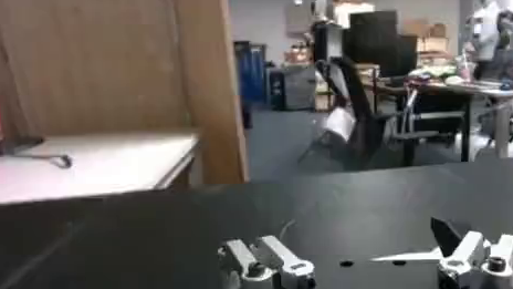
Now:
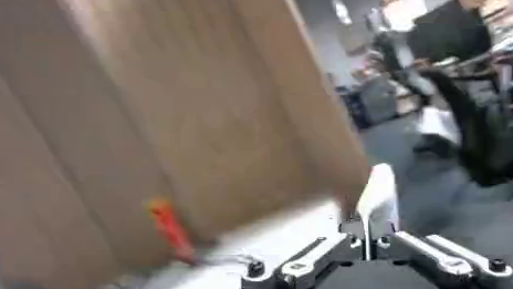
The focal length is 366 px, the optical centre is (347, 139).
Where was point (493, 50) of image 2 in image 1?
[410, 73]
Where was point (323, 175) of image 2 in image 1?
[197, 116]
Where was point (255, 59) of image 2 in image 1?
out of view
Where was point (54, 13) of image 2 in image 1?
out of view
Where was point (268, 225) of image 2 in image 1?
[110, 141]
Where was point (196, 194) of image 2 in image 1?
[39, 85]
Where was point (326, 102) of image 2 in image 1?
[218, 34]
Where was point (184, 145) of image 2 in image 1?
[43, 25]
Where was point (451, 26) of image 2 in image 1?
[382, 36]
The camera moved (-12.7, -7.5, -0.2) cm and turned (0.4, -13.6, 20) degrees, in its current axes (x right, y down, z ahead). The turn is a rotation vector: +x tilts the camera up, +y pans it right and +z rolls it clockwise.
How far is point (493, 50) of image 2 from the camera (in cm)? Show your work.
Match in image 1: (410, 73)
Lens distortion: small
Without the rotation = (410, 73) rotated by (-0.4, 13.6, -20) degrees = (474, 37)
Disparity in x = 474 − 493 = -19 px
Pixels from centre = 474 − 347 = 127 px
Depth = (focal length × move right − pixels from centre × move ahead) ÷ disparity = (366 × (-12.7) − 127 × (-0.2)) ÷ (-19) = (-4648.2 − (-25.4)) ÷ (-19) = -4622.8 ÷ (-19) = 243.3 cm
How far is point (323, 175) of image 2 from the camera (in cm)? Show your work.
Match in image 1: (197, 116)
Lens distortion: small
Without the rotation = (197, 116) rotated by (-0.4, 13.6, -20) degrees = (291, 155)
Disparity in x = 291 − 323 = -32 px
Pixels from centre = 291 − 347 = -56 px
Depth = (focal length × move right − pixels from centre × move ahead) ÷ disparity = (366 × (-12.7) − (-56) × (-0.2)) ÷ (-32) = (-4648.2 − 11.2) ÷ (-32) = -4659.4 ÷ (-32) = 145.6 cm
